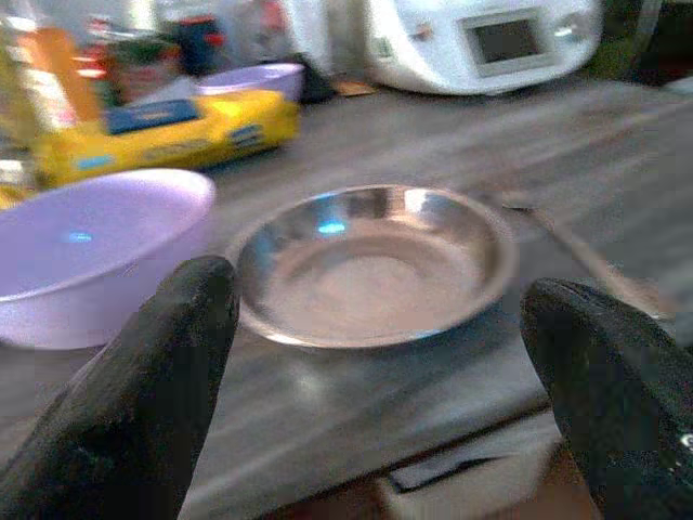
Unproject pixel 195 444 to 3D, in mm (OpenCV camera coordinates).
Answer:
(-27, 33, 76)

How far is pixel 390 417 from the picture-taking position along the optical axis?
186 millimetres

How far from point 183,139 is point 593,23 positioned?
0.535 m

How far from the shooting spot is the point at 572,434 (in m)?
0.080

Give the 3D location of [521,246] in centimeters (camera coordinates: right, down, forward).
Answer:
(10.7, -0.7, 27.3)

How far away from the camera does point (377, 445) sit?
183 millimetres

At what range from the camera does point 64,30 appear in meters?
0.481

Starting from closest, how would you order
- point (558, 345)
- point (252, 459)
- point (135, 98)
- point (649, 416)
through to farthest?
point (649, 416)
point (558, 345)
point (252, 459)
point (135, 98)

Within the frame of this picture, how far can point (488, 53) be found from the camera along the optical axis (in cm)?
53.9

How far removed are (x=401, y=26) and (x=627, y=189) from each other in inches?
13.59

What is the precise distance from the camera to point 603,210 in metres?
0.301

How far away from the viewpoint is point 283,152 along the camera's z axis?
48.6 centimetres

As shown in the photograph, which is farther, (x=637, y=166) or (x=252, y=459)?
(x=637, y=166)

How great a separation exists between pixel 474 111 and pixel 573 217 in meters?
0.276

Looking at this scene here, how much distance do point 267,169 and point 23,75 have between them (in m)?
0.393

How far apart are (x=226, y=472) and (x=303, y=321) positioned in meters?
0.082

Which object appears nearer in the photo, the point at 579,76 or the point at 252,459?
the point at 252,459

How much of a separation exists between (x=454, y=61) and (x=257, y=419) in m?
0.492

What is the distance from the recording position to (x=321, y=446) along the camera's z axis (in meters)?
0.179

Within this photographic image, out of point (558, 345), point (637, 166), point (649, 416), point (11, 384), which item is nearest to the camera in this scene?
point (649, 416)

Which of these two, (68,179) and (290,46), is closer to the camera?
(68,179)

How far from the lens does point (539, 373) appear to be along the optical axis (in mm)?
94

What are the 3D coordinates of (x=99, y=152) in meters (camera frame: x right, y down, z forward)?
(-0.229, -0.097, 0.394)
